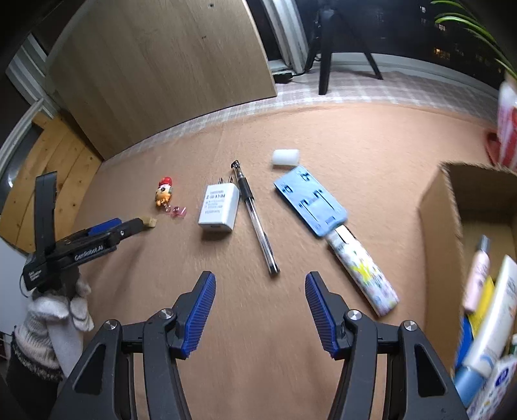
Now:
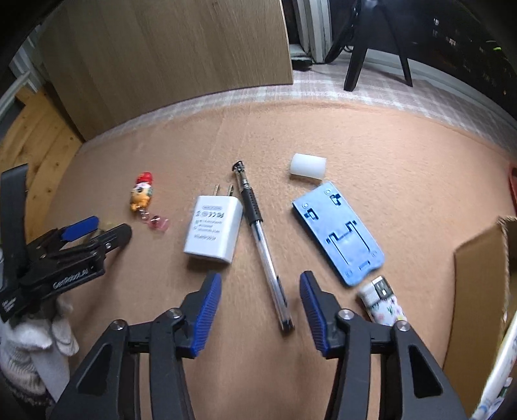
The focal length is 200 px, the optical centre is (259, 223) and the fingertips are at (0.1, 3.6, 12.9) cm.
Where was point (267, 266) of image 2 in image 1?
[257, 228]
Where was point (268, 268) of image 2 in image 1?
[258, 230]
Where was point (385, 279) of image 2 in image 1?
[347, 228]
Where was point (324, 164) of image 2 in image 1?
[298, 154]
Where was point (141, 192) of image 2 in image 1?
[164, 191]
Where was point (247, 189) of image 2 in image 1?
[241, 178]
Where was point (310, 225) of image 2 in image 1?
[287, 197]
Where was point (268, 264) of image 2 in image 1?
[258, 227]
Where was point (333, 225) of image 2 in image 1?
[304, 194]
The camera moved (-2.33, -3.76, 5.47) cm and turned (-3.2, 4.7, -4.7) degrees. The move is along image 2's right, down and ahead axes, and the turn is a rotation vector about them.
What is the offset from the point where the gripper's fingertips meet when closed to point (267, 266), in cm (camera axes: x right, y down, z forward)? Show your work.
Match in image 1: (257, 228)
Lens distortion: small
With the camera's turn undone = (257, 228) rotated by (3.2, -4.7, 4.7) degrees = (241, 216)
Parallax in y = 216 - 266 = -50 px
Pixels from centre = 216 - 223 = -7 px
Depth = (focal length · move down - pixels from centre · move ahead) / parallax = (200 · (-3.76) - (-7) · 5.47) / (-50) = (-752 - (-38.29)) / (-50) = -713.71 / (-50) = 14.3 cm
Right of the camera = (x - centre x) · depth / focal length = (267 - 259) · 14.3 / 200 = 0.6 cm
Down from the camera = (y - centre y) · depth / focal length = (266 - 223) · 14.3 / 200 = 3.1 cm
From the fingertips = (right, down, depth) - fingertips = (0.6, 3.1, 14.3) - (0.1, 3.6, 12.9) = (0.5, -0.5, 1.4) cm
Is that point where the fingertips would close? maybe
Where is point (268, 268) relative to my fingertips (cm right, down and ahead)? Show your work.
Match in image 1: (258, 230)
Lens distortion: small
With the camera's turn undone = (258, 230) rotated by (3.2, -4.7, 4.7) degrees = (241, 218)
Parallax in y = 218 - 268 = -50 px
Pixels from centre = 218 - 223 = -5 px
Depth = (focal length · move down - pixels from centre · move ahead) / parallax = (200 · (-3.76) - (-5) · 5.47) / (-50) = (-752 - (-27.35)) / (-50) = -724.65 / (-50) = 14.5 cm
Right of the camera = (x - centre x) · depth / focal length = (268 - 259) · 14.5 / 200 = 0.7 cm
Down from the camera = (y - centre y) · depth / focal length = (268 - 223) · 14.5 / 200 = 3.3 cm
From the fingertips = (right, down, depth) - fingertips = (0.7, 3.3, 14.5) - (0.1, 3.6, 12.9) = (0.6, -0.3, 1.6) cm
Is that point where the fingertips would close? no
